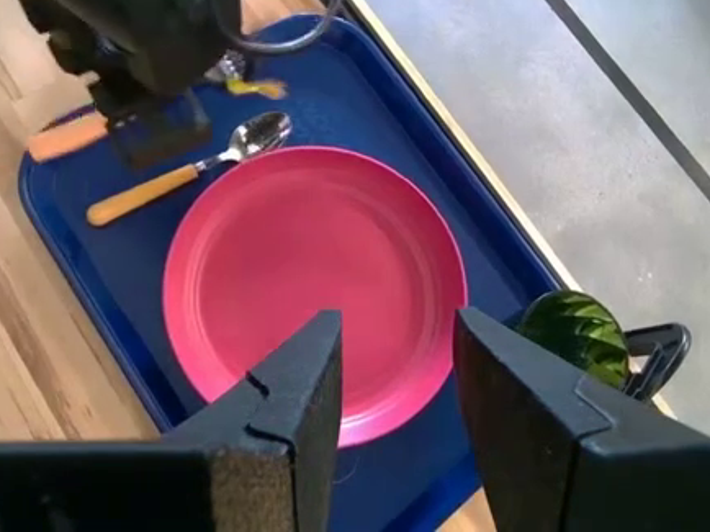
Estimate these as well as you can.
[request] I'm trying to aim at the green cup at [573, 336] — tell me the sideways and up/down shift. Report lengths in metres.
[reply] 0.153 to the right, then 0.152 down
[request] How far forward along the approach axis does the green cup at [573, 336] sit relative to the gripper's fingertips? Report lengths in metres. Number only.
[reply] 0.251
